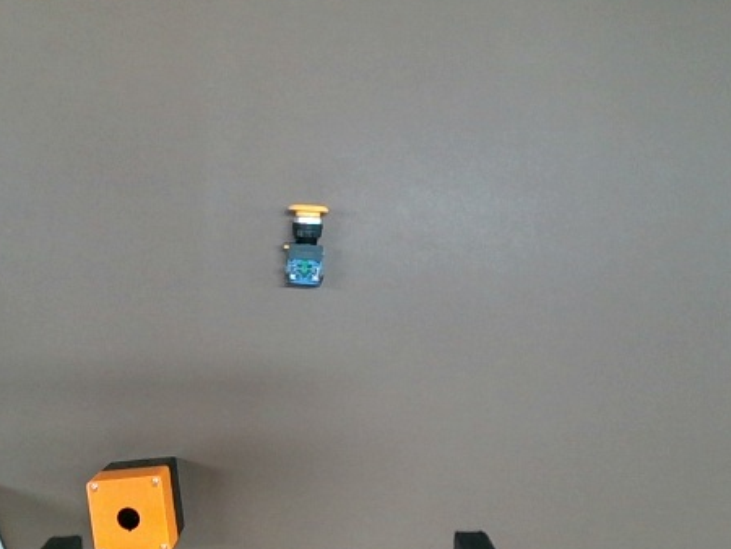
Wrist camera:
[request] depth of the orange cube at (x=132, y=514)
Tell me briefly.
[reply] Maybe 56.5cm.
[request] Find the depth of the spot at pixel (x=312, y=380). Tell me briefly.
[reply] Estimated at 63.0cm.
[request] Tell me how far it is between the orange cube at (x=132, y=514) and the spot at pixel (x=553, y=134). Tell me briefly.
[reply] Approximately 55.0cm.
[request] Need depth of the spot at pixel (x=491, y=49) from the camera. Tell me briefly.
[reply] Looks like 64.2cm.
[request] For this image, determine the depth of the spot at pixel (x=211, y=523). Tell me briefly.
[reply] Its depth is about 62.3cm.
